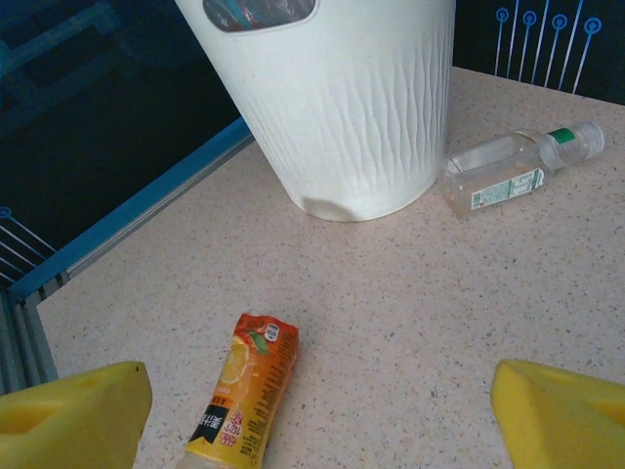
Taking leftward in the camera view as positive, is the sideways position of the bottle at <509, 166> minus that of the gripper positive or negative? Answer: negative
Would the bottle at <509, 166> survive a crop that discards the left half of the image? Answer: yes
